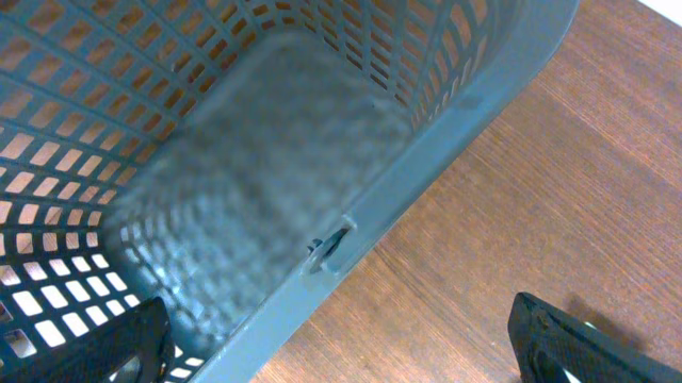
- Tell me the distance between the camera and the grey basket at (427,160).
- 128 mm.
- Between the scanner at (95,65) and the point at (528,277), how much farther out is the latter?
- Scanner not visible.
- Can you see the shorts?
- No.
